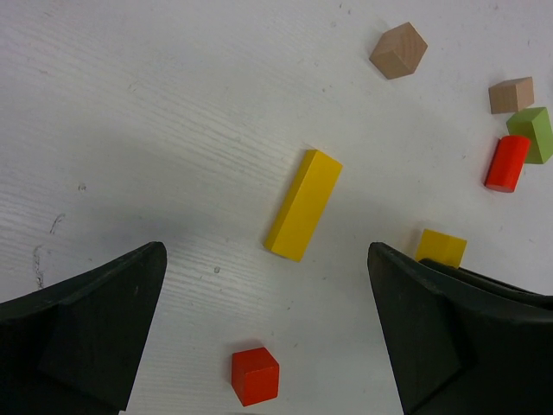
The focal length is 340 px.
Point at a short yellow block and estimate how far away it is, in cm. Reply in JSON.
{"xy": [441, 247], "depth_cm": 26.8}
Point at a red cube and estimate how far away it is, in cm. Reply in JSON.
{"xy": [255, 377], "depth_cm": 21.7}
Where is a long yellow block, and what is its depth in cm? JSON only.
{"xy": [304, 204], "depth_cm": 22.9}
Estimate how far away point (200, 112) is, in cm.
20.1
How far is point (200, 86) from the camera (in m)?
0.20
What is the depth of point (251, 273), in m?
0.23
